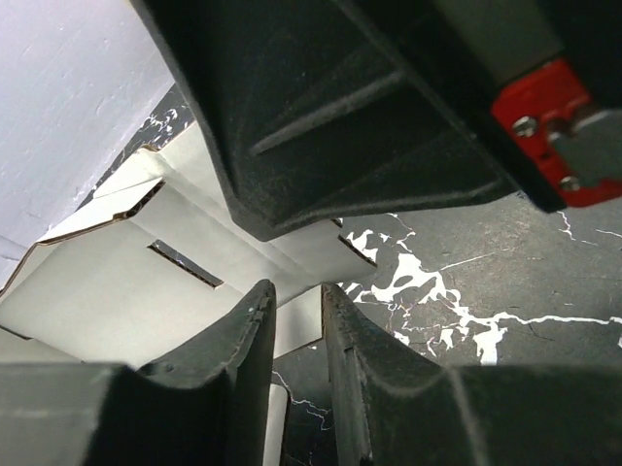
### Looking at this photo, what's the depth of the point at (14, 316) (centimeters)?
approx. 18 centimeters

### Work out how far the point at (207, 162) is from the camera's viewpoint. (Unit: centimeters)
approx. 11 centimeters

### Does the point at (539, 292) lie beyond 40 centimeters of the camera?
no

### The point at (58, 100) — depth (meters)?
approx. 0.50 meters

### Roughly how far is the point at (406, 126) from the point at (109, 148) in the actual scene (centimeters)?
approx. 56 centimeters

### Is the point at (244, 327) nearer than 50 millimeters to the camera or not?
no

